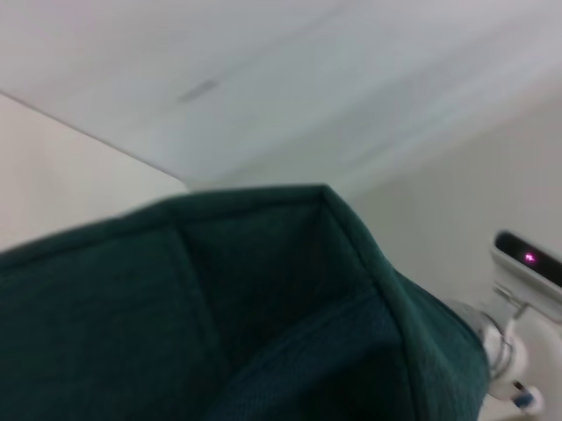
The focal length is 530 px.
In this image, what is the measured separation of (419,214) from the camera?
1437 millimetres

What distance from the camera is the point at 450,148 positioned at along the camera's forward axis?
1343 mm

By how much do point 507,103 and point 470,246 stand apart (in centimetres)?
42.4

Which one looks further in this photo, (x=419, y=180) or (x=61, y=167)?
(x=419, y=180)

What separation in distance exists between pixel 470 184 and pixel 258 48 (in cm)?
100.7

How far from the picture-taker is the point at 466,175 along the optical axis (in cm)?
141.2

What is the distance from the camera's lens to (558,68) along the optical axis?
1.052m

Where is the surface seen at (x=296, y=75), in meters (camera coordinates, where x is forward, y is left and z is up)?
(0.647, -0.025, 0.166)

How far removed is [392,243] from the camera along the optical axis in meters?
1.450

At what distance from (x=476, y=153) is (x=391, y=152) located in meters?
0.385

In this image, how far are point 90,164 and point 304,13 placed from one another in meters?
0.267

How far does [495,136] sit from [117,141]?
108.0cm

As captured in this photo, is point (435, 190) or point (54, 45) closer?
point (54, 45)

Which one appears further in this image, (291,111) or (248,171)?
(248,171)

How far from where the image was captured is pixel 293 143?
85.7cm

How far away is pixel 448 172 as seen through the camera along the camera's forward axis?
1.421m

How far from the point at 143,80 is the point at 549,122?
1.166 metres

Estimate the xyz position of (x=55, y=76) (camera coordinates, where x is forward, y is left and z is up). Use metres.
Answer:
(0.475, 0.193, 0.120)

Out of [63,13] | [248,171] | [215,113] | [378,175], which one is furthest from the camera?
[378,175]

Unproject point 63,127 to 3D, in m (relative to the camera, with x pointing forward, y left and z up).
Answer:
(0.545, 0.214, 0.087)

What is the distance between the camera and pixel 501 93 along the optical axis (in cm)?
105.6

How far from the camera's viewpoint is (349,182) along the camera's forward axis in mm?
1239

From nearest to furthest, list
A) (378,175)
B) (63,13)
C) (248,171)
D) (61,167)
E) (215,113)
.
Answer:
1. (63,13)
2. (61,167)
3. (215,113)
4. (248,171)
5. (378,175)
